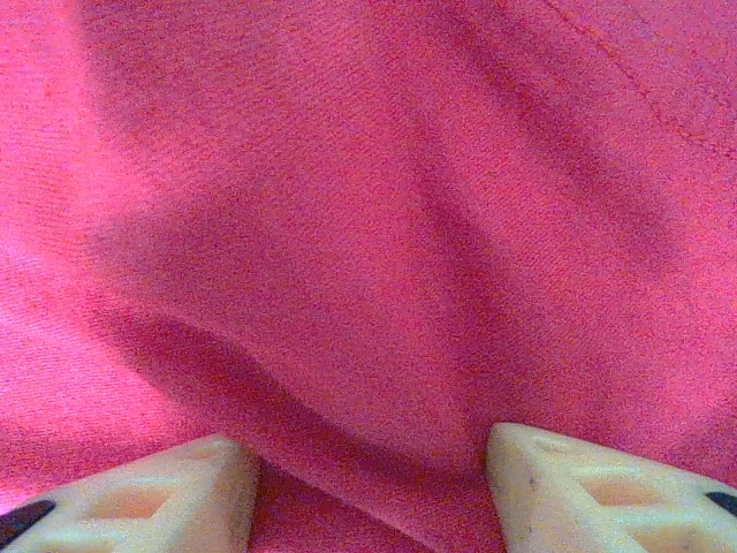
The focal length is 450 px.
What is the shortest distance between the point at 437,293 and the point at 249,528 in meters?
0.059

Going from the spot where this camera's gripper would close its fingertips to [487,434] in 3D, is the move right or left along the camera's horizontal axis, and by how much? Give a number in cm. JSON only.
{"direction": "right", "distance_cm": 2.3}

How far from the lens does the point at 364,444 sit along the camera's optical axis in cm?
8.9

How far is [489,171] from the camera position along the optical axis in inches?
3.31

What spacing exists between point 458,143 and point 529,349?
0.042 meters

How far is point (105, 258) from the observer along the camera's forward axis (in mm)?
74

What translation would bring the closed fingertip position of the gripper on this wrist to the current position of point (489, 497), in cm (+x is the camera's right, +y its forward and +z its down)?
(2.4, 0.1, 1.1)

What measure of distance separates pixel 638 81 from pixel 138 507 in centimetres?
11.4

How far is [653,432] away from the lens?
3.66 inches

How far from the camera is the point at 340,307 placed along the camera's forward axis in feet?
0.273

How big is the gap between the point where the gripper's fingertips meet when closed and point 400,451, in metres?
0.006

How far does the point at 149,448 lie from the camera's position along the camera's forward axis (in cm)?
8.6

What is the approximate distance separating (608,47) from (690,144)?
0.024m

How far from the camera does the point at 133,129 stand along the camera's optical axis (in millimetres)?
70

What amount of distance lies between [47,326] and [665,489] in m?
0.103

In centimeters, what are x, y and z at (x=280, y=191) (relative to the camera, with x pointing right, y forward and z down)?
(-1.6, 7.7, -1.4)

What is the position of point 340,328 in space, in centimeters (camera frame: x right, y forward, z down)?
(-0.6, 8.4, 1.0)

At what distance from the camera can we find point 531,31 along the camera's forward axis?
0.081m

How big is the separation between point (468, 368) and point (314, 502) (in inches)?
1.65

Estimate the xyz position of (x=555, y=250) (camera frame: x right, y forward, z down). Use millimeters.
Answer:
(35, 86, -5)

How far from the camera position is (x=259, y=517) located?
89 mm
